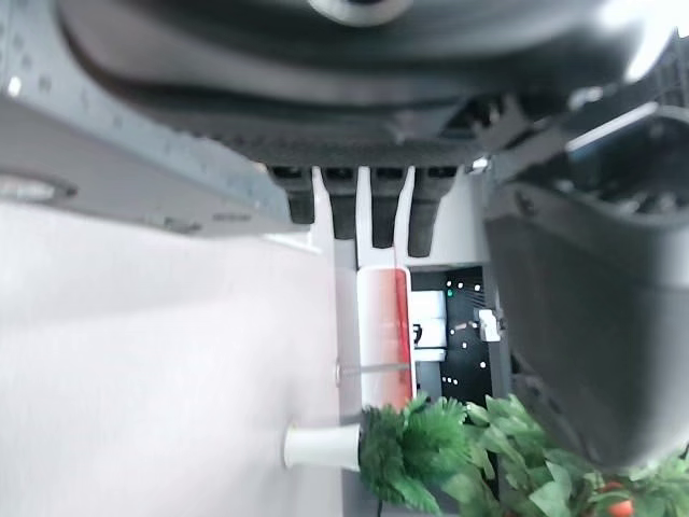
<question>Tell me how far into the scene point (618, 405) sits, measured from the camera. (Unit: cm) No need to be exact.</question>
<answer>Depth: 6 centimeters.</answer>
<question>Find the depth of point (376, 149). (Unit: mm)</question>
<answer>About 71 millimeters.</answer>
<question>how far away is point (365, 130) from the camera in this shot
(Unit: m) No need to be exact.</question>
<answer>That's 0.06 meters.</answer>
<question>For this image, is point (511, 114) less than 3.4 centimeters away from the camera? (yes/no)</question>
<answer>No.</answer>
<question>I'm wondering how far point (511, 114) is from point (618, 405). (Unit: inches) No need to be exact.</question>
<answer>2 inches or so.</answer>
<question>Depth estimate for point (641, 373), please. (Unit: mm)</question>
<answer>Somewhere near 56 millimeters.</answer>
